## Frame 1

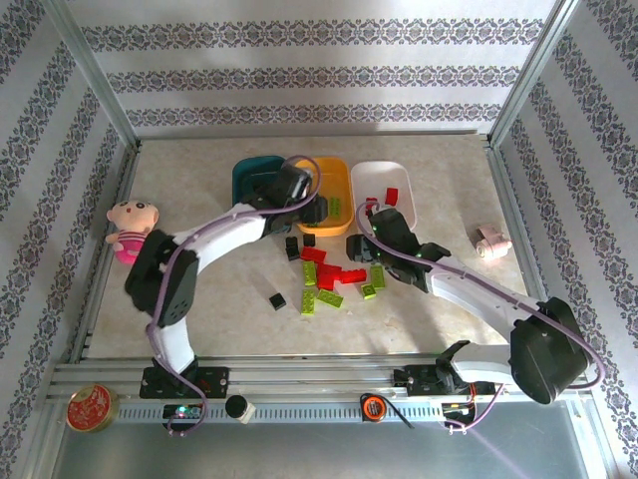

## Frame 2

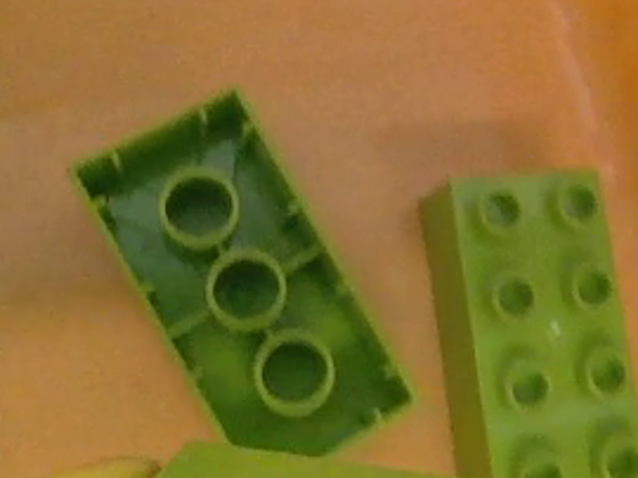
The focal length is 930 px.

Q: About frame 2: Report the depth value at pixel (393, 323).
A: Looks like 7.3 inches.
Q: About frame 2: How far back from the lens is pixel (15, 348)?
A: Looks like 6.9 inches.
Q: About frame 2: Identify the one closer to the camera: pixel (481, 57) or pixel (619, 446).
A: Pixel (619, 446) is nearer.
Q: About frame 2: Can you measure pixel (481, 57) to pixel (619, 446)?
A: The distance is about 3.3 inches.
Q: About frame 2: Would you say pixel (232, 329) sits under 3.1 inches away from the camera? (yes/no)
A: No.
